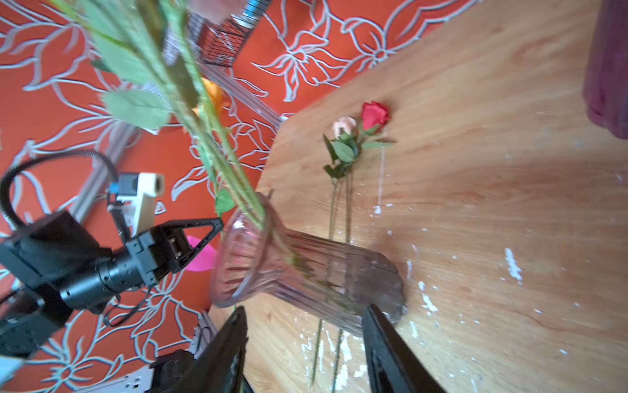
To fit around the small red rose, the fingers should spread 4.8 cm.
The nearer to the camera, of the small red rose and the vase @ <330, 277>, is the vase.
